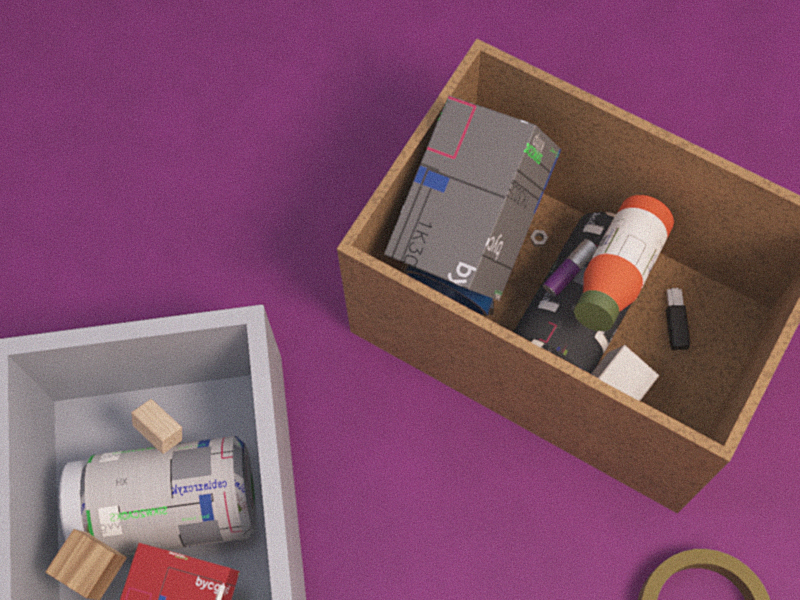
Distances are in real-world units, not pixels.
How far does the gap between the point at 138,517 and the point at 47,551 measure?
9.0cm

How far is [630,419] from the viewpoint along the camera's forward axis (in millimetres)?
802

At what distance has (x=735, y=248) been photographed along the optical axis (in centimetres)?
93.2

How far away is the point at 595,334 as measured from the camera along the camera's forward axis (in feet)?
2.999

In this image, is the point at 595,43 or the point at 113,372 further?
the point at 595,43

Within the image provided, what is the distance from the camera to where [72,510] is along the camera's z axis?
0.858 m

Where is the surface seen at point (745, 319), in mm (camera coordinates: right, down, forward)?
(286, 16, 982)

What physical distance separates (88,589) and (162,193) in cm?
36.8

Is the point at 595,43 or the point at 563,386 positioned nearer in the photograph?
the point at 563,386

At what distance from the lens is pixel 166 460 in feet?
2.860

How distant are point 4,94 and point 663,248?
0.604 metres

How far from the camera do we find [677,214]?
0.936 meters

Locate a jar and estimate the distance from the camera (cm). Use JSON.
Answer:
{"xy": [162, 496], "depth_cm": 85.8}

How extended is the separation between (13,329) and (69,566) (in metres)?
0.255

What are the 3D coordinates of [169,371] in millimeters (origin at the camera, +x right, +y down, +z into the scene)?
(-182, 57, 936)

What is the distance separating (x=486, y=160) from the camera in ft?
2.717

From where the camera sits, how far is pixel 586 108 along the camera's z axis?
877mm

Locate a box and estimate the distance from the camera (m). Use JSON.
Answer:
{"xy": [474, 197], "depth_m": 0.829}

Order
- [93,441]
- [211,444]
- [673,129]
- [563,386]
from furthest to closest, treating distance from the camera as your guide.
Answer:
1. [673,129]
2. [93,441]
3. [211,444]
4. [563,386]
